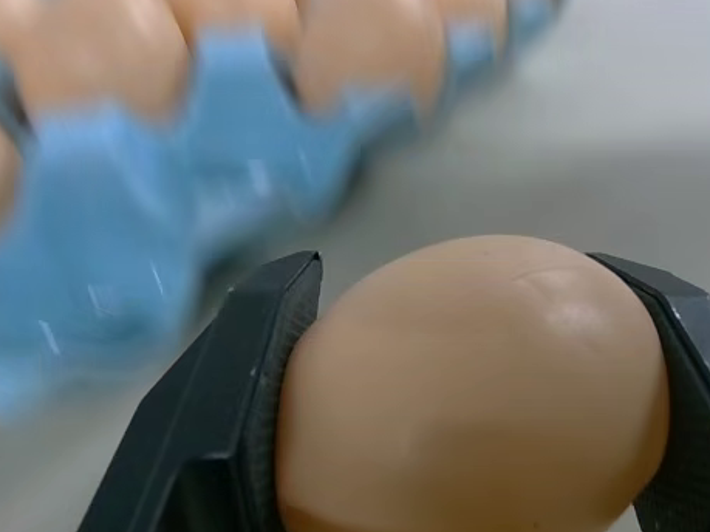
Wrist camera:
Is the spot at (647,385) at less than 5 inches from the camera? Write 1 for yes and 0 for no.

1

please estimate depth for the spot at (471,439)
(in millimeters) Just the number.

63

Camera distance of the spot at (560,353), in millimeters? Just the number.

65

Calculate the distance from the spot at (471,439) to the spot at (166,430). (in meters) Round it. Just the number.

0.03

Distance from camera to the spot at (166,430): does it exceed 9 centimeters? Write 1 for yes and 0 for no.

0

